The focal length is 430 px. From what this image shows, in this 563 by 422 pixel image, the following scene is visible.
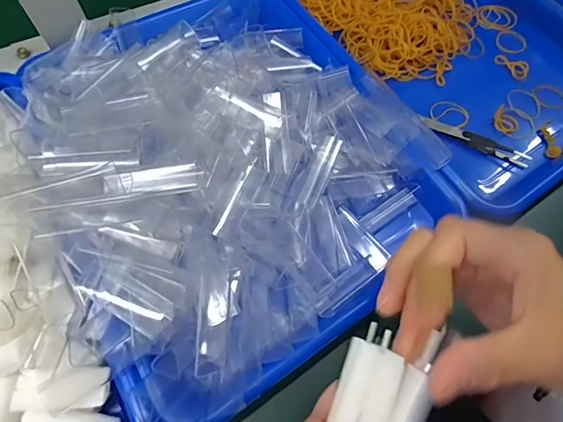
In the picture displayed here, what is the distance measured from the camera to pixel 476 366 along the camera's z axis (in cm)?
19.2

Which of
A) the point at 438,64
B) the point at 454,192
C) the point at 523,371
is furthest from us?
the point at 438,64

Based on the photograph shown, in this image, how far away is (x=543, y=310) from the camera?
19.9cm

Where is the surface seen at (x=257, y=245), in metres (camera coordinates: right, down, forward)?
(-0.014, 0.021, 0.296)

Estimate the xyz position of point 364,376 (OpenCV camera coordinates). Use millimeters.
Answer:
(39, 74, 205)

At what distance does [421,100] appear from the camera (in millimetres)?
382

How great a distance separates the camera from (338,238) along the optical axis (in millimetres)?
319

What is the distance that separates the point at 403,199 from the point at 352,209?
47mm

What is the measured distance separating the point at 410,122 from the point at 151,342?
0.24 meters

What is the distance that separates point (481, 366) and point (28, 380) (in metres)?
0.24

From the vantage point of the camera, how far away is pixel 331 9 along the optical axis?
16.03 inches

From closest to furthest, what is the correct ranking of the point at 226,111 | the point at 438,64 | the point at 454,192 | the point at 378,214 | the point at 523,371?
the point at 523,371 < the point at 226,111 < the point at 454,192 < the point at 378,214 < the point at 438,64

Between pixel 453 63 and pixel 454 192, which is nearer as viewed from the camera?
pixel 454 192

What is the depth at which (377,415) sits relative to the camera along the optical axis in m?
0.20

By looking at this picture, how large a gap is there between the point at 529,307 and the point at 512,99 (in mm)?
260

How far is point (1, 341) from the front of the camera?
10.39 inches

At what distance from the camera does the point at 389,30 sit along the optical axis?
395 mm

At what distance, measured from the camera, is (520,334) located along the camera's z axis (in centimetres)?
20.0

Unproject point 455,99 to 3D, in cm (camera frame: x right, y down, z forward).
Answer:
(16.6, -10.6, 38.3)

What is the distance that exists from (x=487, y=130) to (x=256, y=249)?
0.771 ft

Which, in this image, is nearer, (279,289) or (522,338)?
(522,338)

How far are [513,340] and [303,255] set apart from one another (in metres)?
0.14

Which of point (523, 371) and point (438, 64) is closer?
point (523, 371)
